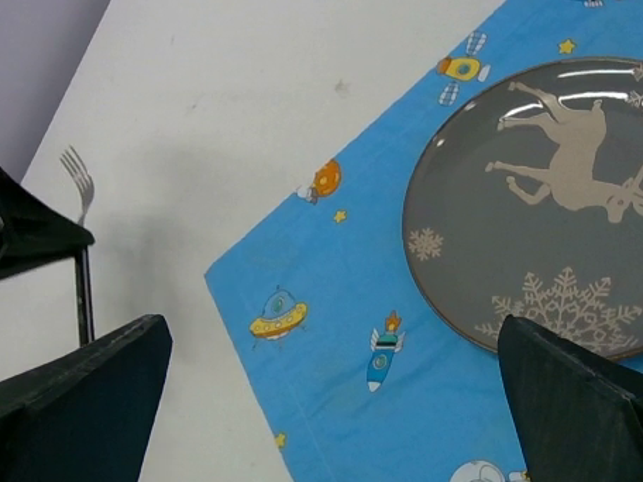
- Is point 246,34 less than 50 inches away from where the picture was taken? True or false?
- true
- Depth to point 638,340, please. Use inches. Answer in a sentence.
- Point 638,340 has a depth from the camera of 11.7 inches.
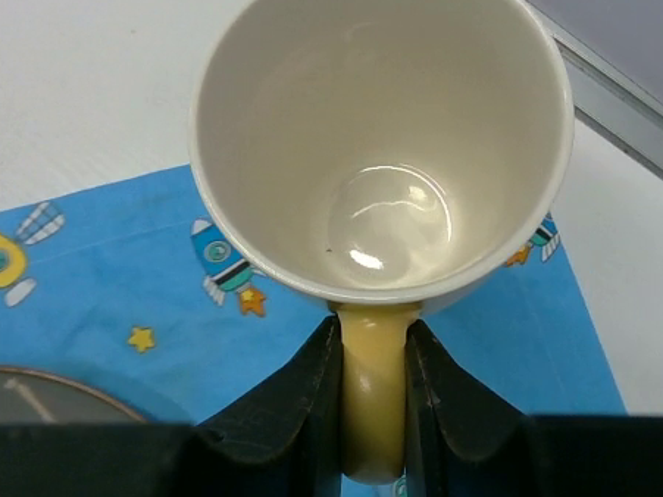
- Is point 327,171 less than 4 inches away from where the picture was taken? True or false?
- false
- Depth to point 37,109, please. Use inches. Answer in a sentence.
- Point 37,109 has a depth from the camera of 11.6 inches.
